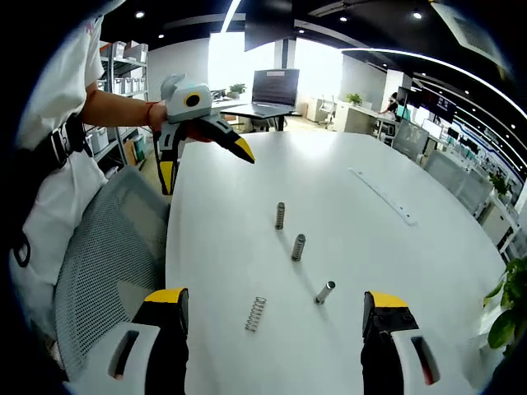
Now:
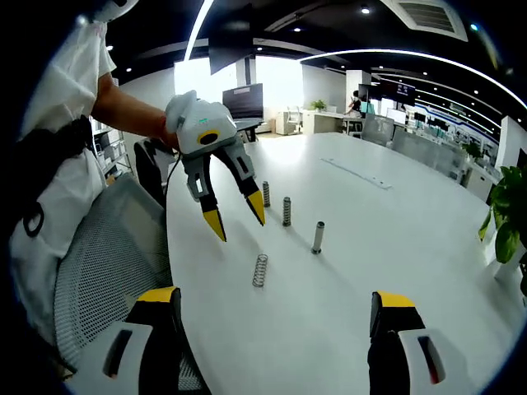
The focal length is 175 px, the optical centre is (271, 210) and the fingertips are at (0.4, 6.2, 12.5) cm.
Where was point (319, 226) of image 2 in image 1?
[328, 287]
